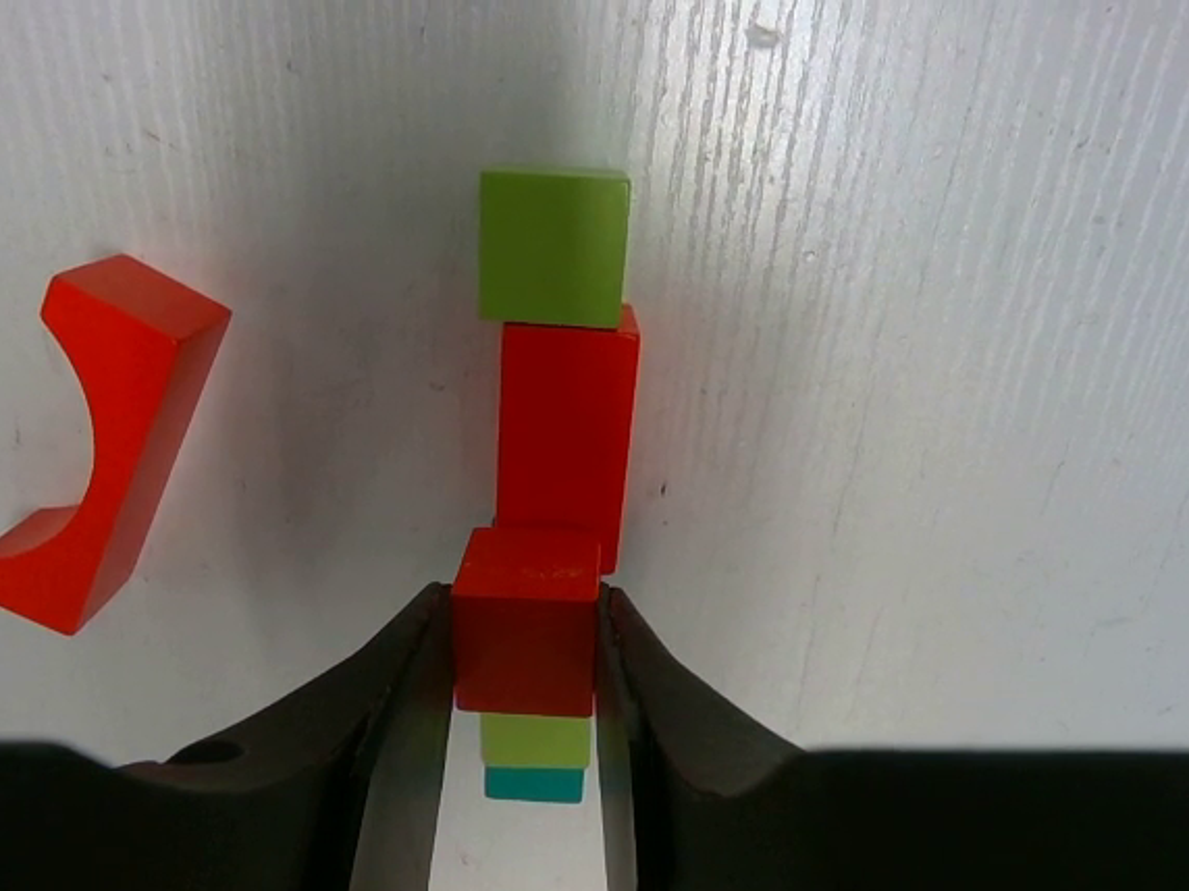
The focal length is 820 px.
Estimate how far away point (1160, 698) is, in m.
0.205
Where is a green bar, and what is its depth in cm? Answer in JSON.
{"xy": [549, 223], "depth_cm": 13.4}
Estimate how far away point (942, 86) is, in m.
0.145
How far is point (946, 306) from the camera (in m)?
0.163
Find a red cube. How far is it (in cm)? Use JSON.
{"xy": [526, 582], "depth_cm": 13.9}
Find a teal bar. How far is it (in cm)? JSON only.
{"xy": [504, 784], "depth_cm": 20.5}
